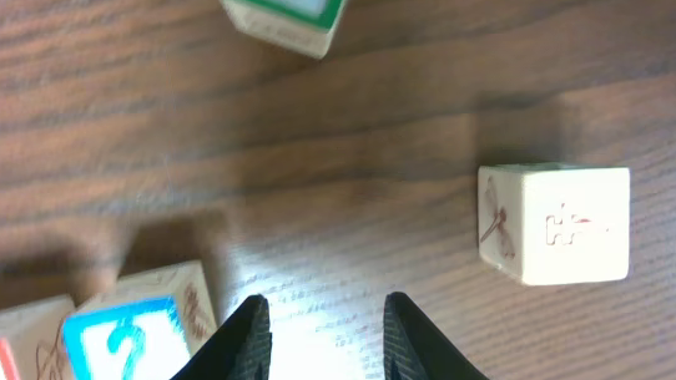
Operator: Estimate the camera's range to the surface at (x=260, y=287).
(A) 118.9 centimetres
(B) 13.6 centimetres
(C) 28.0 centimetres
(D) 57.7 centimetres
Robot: (B)
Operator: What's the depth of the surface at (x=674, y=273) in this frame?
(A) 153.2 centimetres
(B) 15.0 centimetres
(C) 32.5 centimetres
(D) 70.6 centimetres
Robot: (B)
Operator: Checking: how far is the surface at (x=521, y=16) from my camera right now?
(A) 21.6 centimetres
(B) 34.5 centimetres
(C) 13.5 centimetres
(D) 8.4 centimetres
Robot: (C)
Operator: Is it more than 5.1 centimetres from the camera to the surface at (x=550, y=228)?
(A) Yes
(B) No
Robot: (A)
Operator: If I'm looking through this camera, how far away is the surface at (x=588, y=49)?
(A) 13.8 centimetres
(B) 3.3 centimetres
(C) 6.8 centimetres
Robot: (A)
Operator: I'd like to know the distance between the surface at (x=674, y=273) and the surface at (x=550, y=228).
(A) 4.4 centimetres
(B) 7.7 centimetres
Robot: (B)
